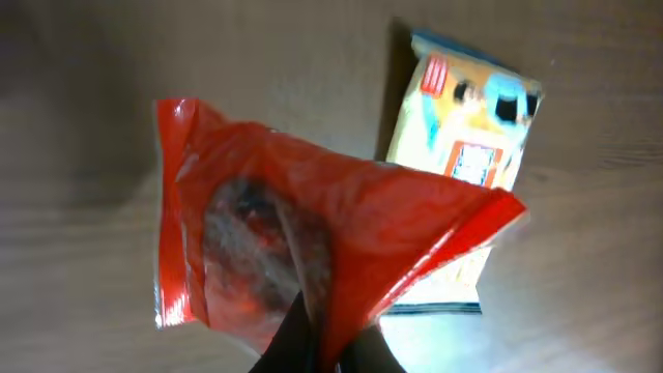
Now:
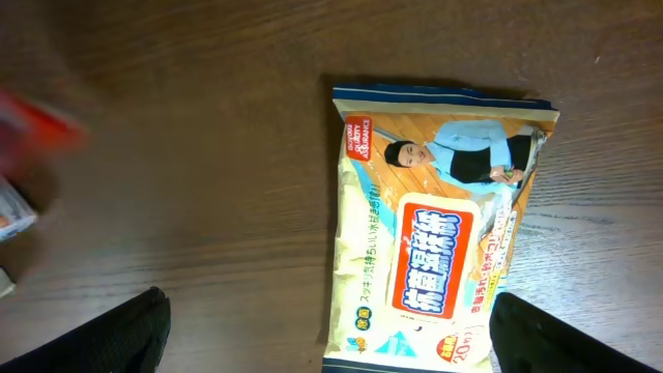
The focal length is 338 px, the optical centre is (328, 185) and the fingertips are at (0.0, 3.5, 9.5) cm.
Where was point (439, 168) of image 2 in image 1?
[489, 107]
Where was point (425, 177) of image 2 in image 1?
[478, 113]
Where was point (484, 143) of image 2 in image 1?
[514, 94]
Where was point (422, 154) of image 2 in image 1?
[480, 93]
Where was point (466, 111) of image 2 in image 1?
[500, 70]
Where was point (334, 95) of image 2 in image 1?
[413, 36]
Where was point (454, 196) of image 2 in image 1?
[494, 131]
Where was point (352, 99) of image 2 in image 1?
[431, 42]
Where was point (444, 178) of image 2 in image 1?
[490, 116]
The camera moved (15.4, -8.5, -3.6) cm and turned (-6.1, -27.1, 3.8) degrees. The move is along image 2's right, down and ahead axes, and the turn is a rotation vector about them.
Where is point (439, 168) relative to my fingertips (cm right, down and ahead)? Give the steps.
Match in image 1: (489, 107)
Lens distortion: small
Corrected for the turn = (489, 107) rotated by (6.1, 27.1, -3.8) degrees = (774, -6)
Disparity in x = 774 − 439 = 335 px
Pixels from centre = 774 − 328 = 446 px
Depth = (focal length × move right − pixels from centre × move ahead) / disparity = (338 × 15.4 − 446 × (-3.6)) / 335 = (5205.2 − (-1605.6)) / 335 = 6810.8 / 335 = 20.3 cm
Right of the camera = (x − centre x) × depth / focal length = (439 − 328) × 20.3 / 338 = 6.7 cm
Down from the camera = (y − centre y) × depth / focal length = (168 − 185) × 20.3 / 338 = -1.0 cm
Offset = (right, down, depth) − fingertips = (6.7, -1.0, 20.3) − (0.0, 3.5, 9.5) = (6.7, -4.5, 10.8) cm
Would the fingertips close on that exact spot? no
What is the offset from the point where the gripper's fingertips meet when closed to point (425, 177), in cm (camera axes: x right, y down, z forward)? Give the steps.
Match in image 1: (478, 113)
Lens distortion: small
Corrected for the turn = (478, 113) rotated by (6.1, 27.1, -3.8) degrees = (749, 8)
Disparity in x = 749 − 425 = 324 px
Pixels from centre = 749 − 328 = 421 px
Depth = (focal length × move right − pixels from centre × move ahead) / disparity = (338 × 15.4 − 421 × (-3.6)) / 324 = (5205.2 − (-1515.6)) / 324 = 6720.8 / 324 = 20.7 cm
Right of the camera = (x − centre x) × depth / focal length = (425 − 328) × 20.7 / 338 = 5.9 cm
Down from the camera = (y − centre y) × depth / focal length = (177 − 185) × 20.7 / 338 = -0.5 cm
Offset = (right, down, depth) − fingertips = (5.9, -0.5, 20.7) − (0.0, 3.5, 9.5) = (5.9, -4.0, 11.2) cm
Would the fingertips close on that exact spot? no
